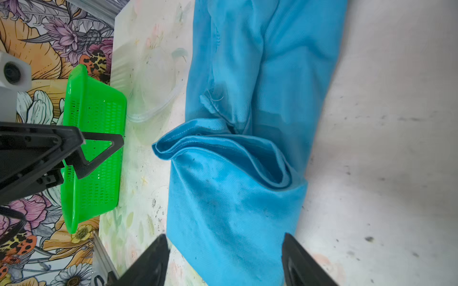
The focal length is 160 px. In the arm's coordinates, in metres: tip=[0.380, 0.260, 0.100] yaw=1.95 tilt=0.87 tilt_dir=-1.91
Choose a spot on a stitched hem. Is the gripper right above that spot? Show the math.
Stitched hem: pixel (223, 143)
Spot straight below the gripper: (269, 215)
Offset right in the picture ≈ -0.036 m
Offset up in the picture ≈ 0.061 m
Picture right, in the arm's axes = (cos(yaw), sin(yaw)) = (cos(1.95), sin(1.95)) = (-0.370, 0.929)
Picture up, in the arm's axes = (-sin(yaw), cos(yaw)) = (-0.929, -0.370)
Move = offset right × picture right + offset up × picture up = -0.036 × (-0.370, 0.929) + 0.061 × (-0.929, -0.370) = (-0.043, -0.056) m
New position = tip + move = (0.380, 0.260) + (-0.043, -0.056) = (0.337, 0.204) m
Length of the move = √((-0.043)² + (-0.056)²) = 0.071 m
Lined up (within 0.02 m)? 0.071 ≥ 0.02, so no
